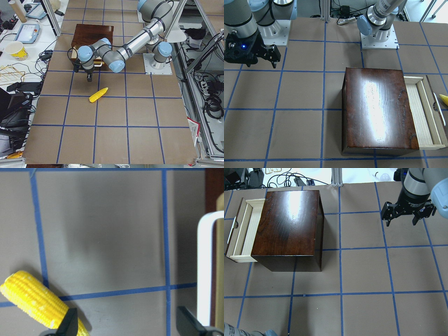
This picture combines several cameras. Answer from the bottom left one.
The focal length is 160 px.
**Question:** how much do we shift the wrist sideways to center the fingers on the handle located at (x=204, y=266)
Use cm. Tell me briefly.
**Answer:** Something like 9cm right.

